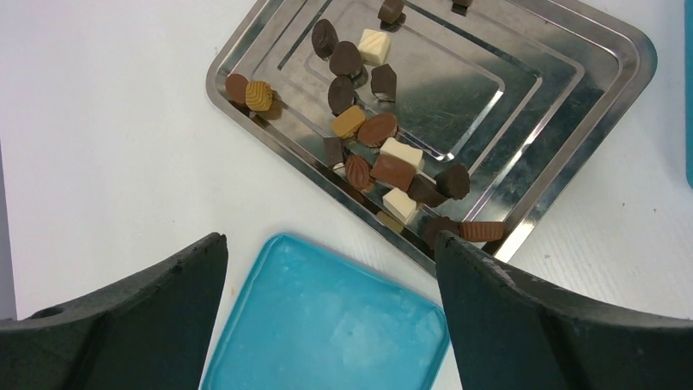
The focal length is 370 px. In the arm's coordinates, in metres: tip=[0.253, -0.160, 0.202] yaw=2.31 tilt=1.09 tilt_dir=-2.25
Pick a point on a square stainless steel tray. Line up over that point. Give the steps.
Square stainless steel tray: at (525, 75)
Where the gripper would land: (390, 252)
Error right in the image ≈ 0.123 m
Error up in the image ≈ 0.151 m
Image right, in the arm's axes = (cos(yaw), sin(yaw)) = (cos(2.31), sin(2.31)) = (-0.674, 0.739)
Image up, in the arm's axes = (-sin(yaw), cos(yaw)) = (-0.739, -0.674)
Move = error right × image right + error up × image up = 0.123 × (-0.674, 0.739) + 0.151 × (-0.739, -0.674) = (-0.194, -0.011) m
Goal = tip + move = (0.253, -0.160) + (-0.194, -0.011) = (0.059, -0.171) m
Length of the move = √((-0.194)² + (-0.011)²) = 0.194 m
Lined up before the move (within 0.02 m)? 0.194 ≥ 0.02, so no
